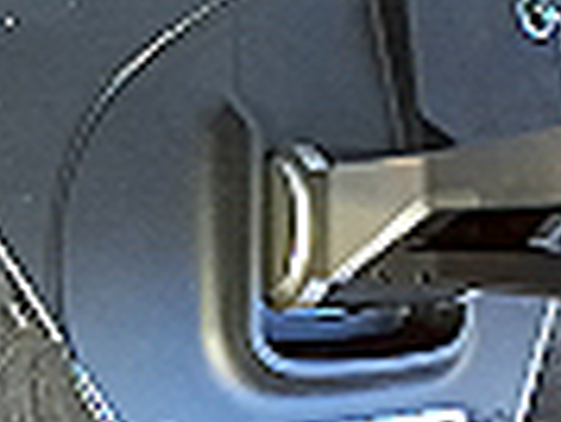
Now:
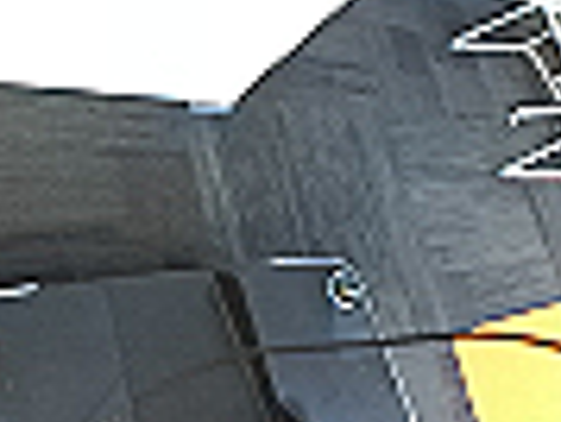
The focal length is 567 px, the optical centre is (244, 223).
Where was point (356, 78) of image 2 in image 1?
out of view
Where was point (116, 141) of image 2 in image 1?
out of view
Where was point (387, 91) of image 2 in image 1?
out of view
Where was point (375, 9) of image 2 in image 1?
out of view
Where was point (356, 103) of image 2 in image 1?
out of view
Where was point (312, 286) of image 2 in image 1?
out of view
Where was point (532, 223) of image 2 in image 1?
out of view
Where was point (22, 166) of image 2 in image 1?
out of view
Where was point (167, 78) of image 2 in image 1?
out of view
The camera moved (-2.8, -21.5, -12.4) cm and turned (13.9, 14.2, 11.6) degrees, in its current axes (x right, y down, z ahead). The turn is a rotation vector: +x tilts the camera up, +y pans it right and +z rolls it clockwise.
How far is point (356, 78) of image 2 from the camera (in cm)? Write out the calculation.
Same point in image 1: out of view, so can't triangulate
Depth ~ 151.0 cm
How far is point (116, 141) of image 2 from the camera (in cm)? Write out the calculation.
Same point in image 1: out of view, so can't triangulate
Depth ~ 104.6 cm
